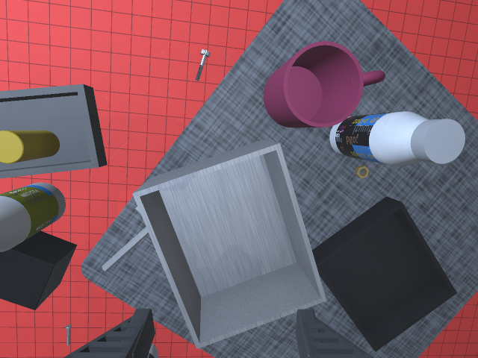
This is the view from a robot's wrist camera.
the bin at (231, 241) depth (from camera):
331 mm
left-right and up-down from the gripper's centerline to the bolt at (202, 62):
left 33 mm, up 115 mm
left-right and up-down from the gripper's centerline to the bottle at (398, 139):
right 124 mm, up 61 mm
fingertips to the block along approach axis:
113 mm
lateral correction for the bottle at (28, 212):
left
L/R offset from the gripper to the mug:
right 87 mm
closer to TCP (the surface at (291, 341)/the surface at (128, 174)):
the surface at (128, 174)
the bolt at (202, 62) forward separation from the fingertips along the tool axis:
212 mm
